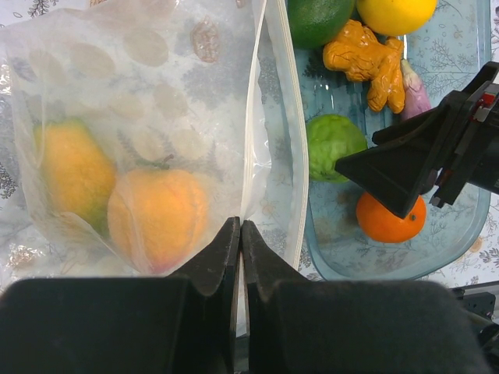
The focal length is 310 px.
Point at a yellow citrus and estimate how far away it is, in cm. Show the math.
Position in the image: (388, 17)
Edge pixels: (362, 18), (429, 18)
Span in pixels = 429 - 362 = 67 px
Physical span ≈ 7.3 cm
Distance = focal length × physical span / span in pixels = 310 × 7.3 / 67 = 33.8 cm
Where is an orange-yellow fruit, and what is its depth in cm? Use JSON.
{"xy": [378, 224], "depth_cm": 34.5}
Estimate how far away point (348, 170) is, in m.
0.28
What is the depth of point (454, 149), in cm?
22.4
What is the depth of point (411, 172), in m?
0.24
